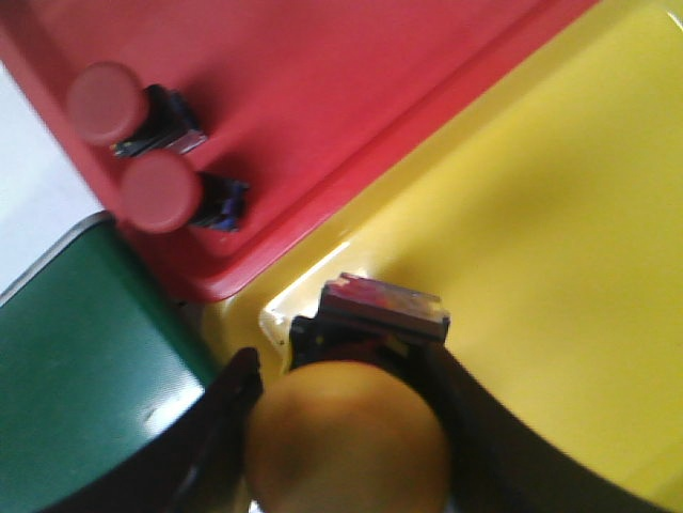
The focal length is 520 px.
Query: Based on this photo, what's the distance between the yellow button near [347, 442] and the yellow tray near [555, 258]? Answer in a sentence.
Result: The straight-line distance between the yellow button near [347, 442] and the yellow tray near [555, 258] is 24.1cm.
Query: How far is the yellow tray near [555, 258] from where the picture was taken? Answer in a sentence.
Result: The yellow tray near [555, 258] appears at a camera distance of 29.4cm.
Query: how far away is the red tray near [352, 96] from the camera in this shot
Answer in a sentence.
Result: Seen from the camera, the red tray near [352, 96] lies at a depth of 30.5cm.
Query: How far off is the red tray near [352, 96] from pixel [459, 210]? Answer in a sentence.
Result: The segment joining pixel [459, 210] and the red tray near [352, 96] has a length of 9.0cm.
Query: What's the distance from my viewpoint to the yellow button near [347, 442]? Answer in a sentence.
Result: The range from the camera to the yellow button near [347, 442] is 8.6cm.
Query: What is the distance between the camera and pixel [339, 360]? Answer in a sentence.
Result: The camera is separated from pixel [339, 360] by 11.0cm.
Query: how far pixel [377, 36] from pixel [509, 91]
Answer in a sentence.
Result: distance from pixel [377, 36] to pixel [509, 91] is roughly 8.1cm
